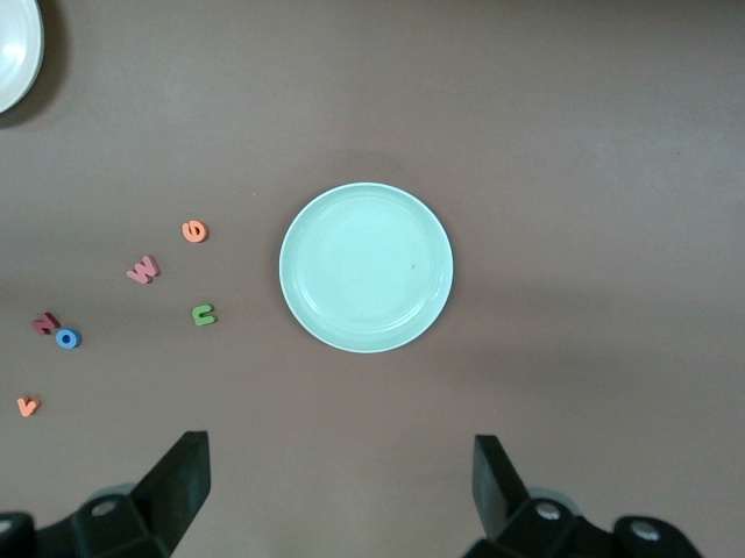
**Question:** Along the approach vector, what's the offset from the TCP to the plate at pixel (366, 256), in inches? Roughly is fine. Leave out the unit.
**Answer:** 15

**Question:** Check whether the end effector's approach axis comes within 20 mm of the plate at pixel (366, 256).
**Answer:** Nope

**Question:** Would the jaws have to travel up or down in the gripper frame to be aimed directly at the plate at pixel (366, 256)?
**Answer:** up

